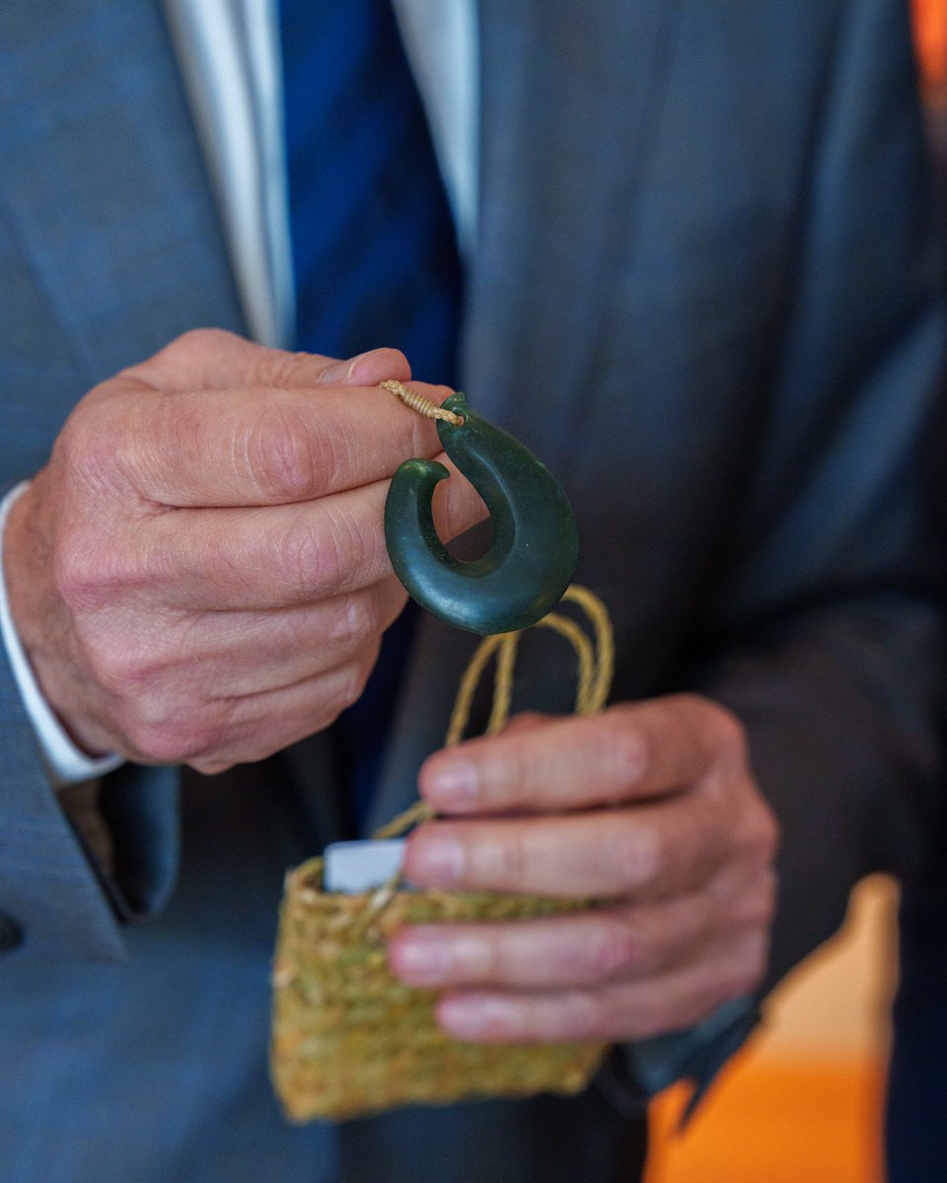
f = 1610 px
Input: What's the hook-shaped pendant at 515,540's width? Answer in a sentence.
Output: Edge to edge, the hook-shaped pendant at 515,540 spans 58 mm.
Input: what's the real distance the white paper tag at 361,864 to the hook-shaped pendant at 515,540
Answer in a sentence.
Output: In the real scene, the white paper tag at 361,864 and the hook-shaped pendant at 515,540 are separated by 146 mm, point to point.
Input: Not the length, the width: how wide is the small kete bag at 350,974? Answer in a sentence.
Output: The span of the small kete bag at 350,974 from edge to edge is 114 mm.
